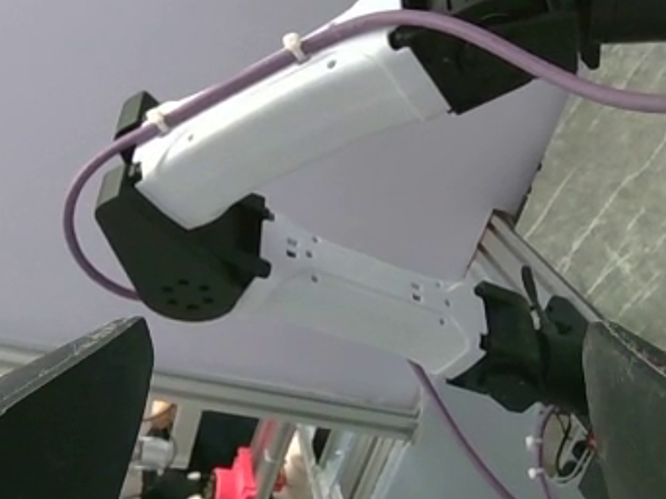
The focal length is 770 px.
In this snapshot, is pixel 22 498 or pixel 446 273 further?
pixel 446 273

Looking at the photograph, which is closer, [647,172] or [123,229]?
[123,229]

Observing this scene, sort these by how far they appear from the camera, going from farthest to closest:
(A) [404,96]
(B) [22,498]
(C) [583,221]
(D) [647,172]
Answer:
(C) [583,221], (D) [647,172], (A) [404,96], (B) [22,498]

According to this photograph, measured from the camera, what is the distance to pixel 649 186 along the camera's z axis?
0.665 metres

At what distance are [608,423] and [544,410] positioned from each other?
631 mm

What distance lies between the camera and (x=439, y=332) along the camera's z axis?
57.7cm

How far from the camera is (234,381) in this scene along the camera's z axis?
0.941 metres

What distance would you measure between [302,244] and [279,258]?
0.025 m

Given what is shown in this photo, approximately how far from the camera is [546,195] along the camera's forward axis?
0.826 m

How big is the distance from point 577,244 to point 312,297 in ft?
1.094

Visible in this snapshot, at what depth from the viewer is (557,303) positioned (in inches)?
29.10

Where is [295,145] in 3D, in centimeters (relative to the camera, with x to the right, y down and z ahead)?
(-2.0, -5.7, 42.4)

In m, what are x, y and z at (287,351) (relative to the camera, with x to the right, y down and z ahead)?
(-0.055, 0.125, 0.948)

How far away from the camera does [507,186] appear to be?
0.914m

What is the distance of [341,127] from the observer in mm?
414

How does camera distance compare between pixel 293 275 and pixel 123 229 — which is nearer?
pixel 123 229

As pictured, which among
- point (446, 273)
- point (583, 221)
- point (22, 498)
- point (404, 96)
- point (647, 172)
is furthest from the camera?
point (446, 273)

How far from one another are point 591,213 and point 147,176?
465 mm

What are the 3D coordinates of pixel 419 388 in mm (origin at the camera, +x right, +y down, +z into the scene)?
(115, 184, 1008)

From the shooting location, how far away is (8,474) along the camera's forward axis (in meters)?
0.099

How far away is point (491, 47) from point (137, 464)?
35.51 inches

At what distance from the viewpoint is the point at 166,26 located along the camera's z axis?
77.4 centimetres

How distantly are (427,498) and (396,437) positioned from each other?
0.335ft
